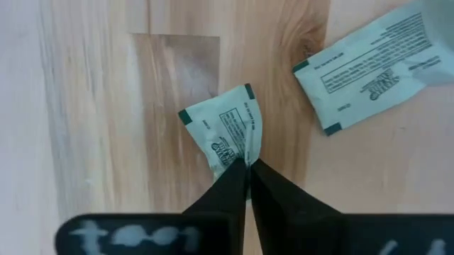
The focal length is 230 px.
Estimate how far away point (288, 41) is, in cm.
9.0
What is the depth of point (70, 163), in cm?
11.5
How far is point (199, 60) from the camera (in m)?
0.095
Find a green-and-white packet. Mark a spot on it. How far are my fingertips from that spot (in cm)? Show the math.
Where the fingertips would meet: at (249, 169), depth ≈ 11.0 cm
Green-and-white packet: at (221, 120), depth ≈ 10.0 cm
Forward = object depth - fingertip depth = 10.0 - 11.0 = -1.0 cm
Right of the fingertips ≈ -1.3 cm
Down from the fingertips ≈ -2.3 cm
Total distance = √(forward² + right² + down²) = √((-1.0)² + (-1.3)² + (-2.3)²) = 2.8 cm
